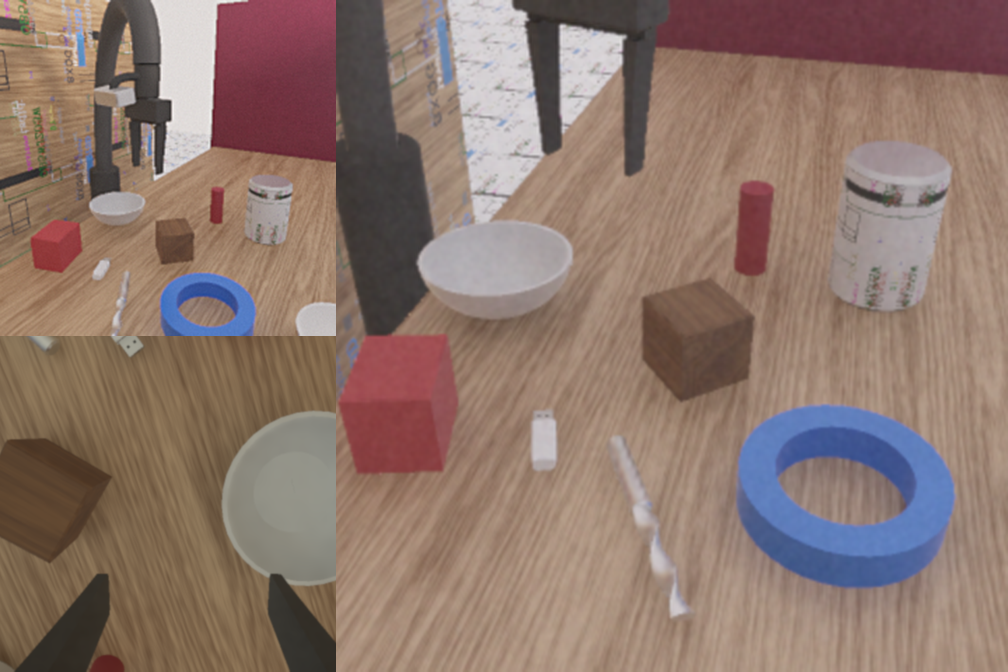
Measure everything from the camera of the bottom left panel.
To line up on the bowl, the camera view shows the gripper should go up.
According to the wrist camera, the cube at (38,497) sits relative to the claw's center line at 0.023 meters up.
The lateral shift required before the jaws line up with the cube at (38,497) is 0.086 meters left.
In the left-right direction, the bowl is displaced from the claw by 0.088 meters right.
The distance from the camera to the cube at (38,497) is 0.191 meters.
